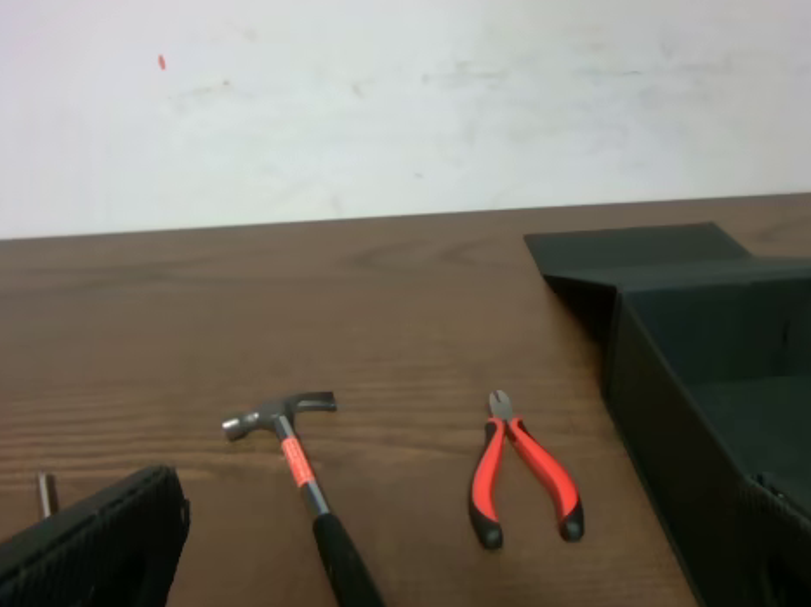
In a y-up frame laid over the photo, is the y component of the offset vector from the hammer located at [273, 415] toward the black handle located at [349, 580] positive or negative? negative
In a y-up frame laid over the photo, is the y component of the offset vector from the black handle located at [349, 580] toward the hammer located at [273, 415] positive or negative? positive
